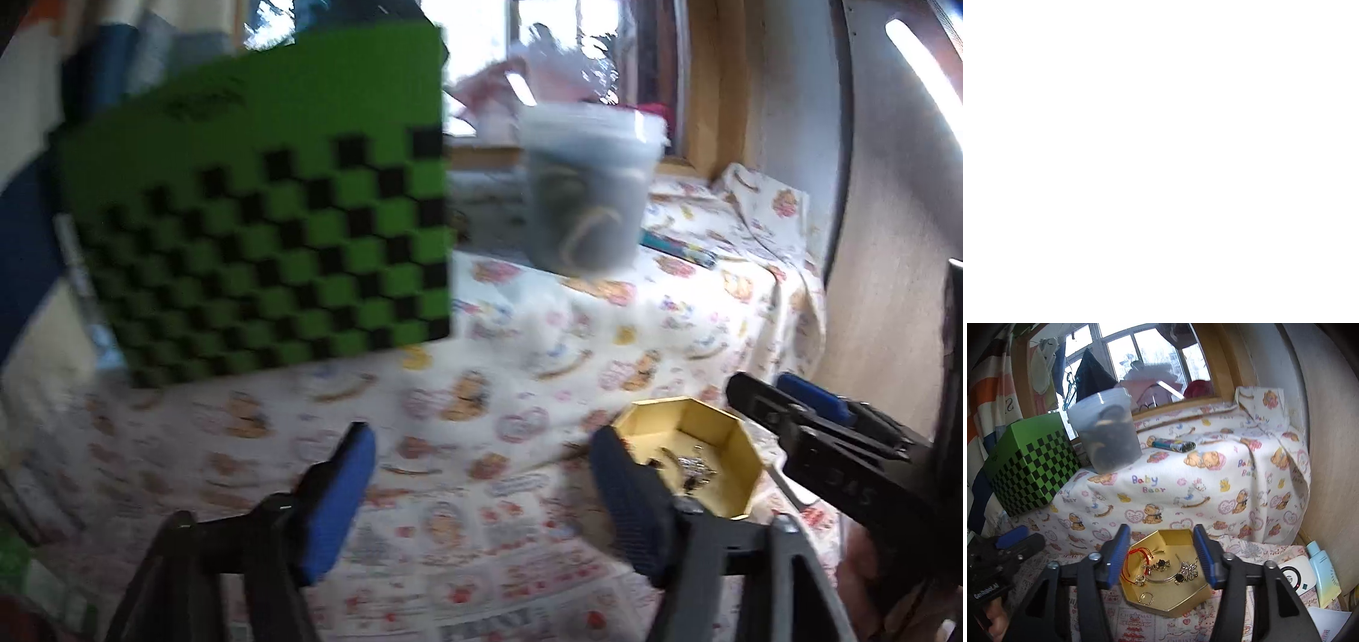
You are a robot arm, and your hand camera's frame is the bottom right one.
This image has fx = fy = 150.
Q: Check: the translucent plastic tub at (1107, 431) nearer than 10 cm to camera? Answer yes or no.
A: No.
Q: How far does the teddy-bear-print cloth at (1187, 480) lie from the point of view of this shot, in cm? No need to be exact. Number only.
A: 17
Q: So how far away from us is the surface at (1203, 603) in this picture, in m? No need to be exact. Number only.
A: 0.13
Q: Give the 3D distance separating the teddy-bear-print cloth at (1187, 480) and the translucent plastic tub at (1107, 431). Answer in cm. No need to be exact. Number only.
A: 12
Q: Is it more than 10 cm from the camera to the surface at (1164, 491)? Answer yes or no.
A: Yes.
